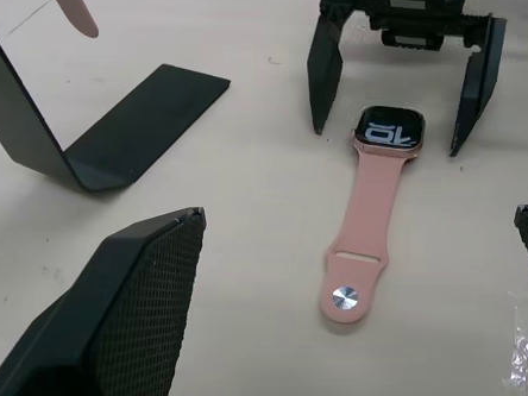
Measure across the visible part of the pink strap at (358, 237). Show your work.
True span: about 2.3 cm
Opposite edges: (339, 234), (386, 243)
Span in pixels = sqrt((386 - 339)^2 + (243 - 234)^2) = 48 px
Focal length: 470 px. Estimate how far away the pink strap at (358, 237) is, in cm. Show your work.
Depth = focal length * true span / span in pixels = 470 * 2.3 / 48 = 22.5 cm
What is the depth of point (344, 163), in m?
0.259
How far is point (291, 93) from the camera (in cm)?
31.2
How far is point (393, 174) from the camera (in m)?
0.245
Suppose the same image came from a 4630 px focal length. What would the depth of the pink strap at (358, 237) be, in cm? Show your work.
Depth = focal length * true span / span in pixels = 4630 * 2.3 / 48 = 221.9 cm
